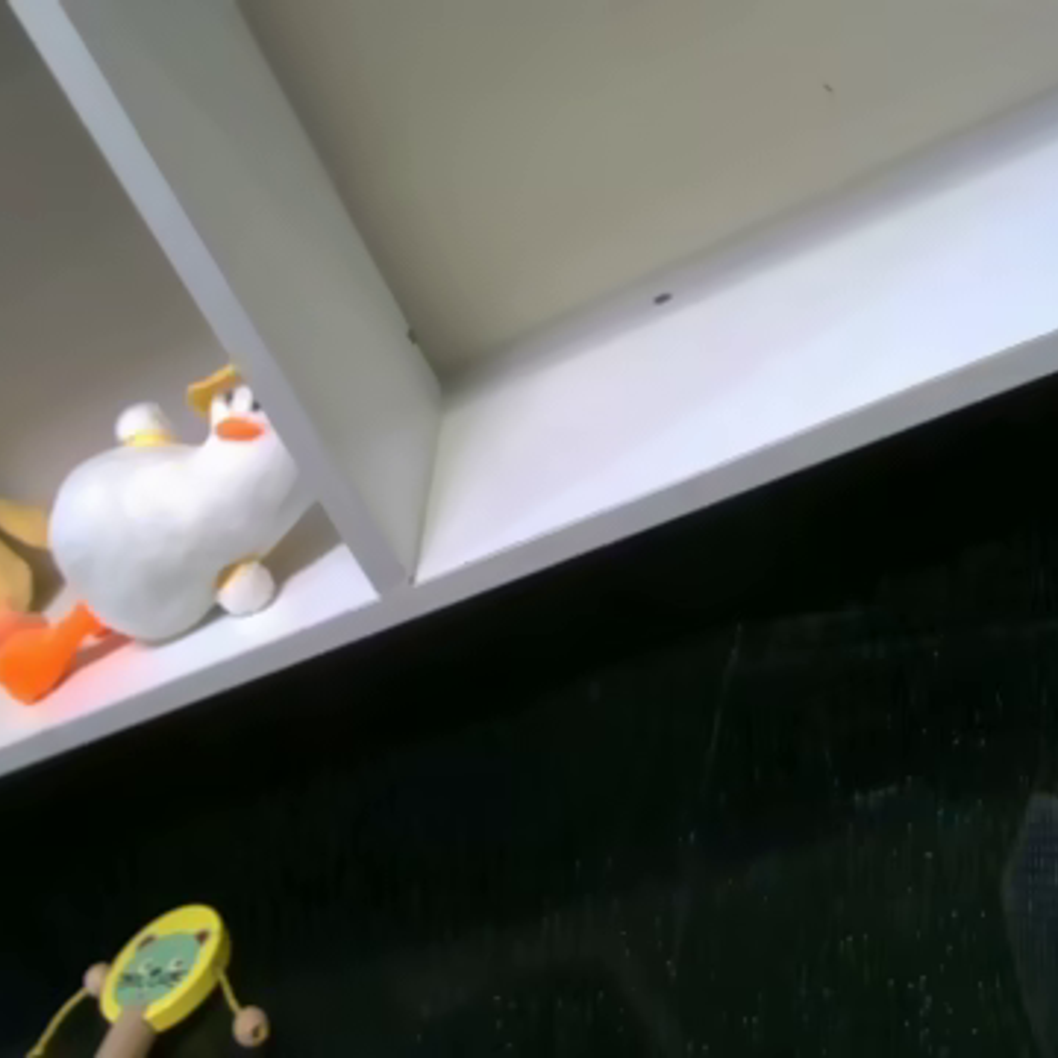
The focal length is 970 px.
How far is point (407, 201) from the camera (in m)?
0.453
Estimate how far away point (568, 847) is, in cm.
31.8
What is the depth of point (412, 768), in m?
0.391
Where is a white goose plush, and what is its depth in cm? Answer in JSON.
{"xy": [171, 512], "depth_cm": 35.2}
